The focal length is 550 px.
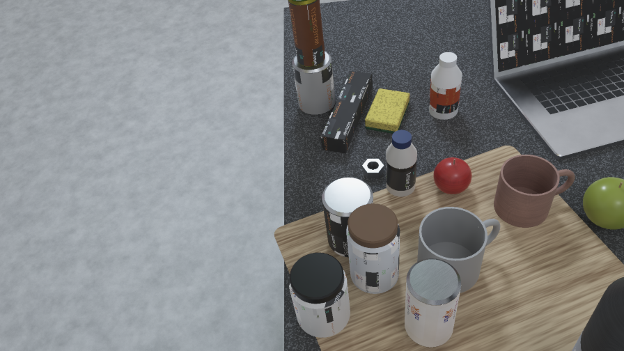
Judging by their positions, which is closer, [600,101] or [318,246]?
[318,246]

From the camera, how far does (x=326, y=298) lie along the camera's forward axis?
0.694m

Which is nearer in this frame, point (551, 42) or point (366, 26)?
point (551, 42)

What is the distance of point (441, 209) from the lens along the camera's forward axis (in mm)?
788

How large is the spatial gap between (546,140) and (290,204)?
0.460 metres

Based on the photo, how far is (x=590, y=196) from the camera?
0.820 meters

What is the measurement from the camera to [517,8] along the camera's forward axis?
1.040 metres

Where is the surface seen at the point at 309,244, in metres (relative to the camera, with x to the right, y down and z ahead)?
(-0.004, 0.110, 0.877)

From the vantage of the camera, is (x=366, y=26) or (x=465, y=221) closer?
(x=465, y=221)

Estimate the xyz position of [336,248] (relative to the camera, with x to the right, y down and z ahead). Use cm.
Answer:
(3.8, 11.3, 84.4)

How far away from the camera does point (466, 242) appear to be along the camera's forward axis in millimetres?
826

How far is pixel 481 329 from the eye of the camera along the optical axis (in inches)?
29.63

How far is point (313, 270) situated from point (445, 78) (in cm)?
45.7

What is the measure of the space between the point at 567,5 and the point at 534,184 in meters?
0.403

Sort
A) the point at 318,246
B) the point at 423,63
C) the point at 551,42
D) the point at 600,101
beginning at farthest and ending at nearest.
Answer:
the point at 423,63
the point at 551,42
the point at 600,101
the point at 318,246

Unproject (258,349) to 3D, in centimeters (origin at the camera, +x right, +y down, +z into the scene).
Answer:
(-16.8, 54.1, 171.5)

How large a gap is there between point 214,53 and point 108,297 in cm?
140.9

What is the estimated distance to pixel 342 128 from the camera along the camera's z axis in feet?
3.287

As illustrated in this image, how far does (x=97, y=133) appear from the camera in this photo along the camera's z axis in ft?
8.188

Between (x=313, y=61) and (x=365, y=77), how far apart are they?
0.461ft

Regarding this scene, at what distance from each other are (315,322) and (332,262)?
0.084m

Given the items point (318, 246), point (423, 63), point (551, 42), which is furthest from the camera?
point (423, 63)

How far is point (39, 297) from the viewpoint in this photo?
1931 millimetres
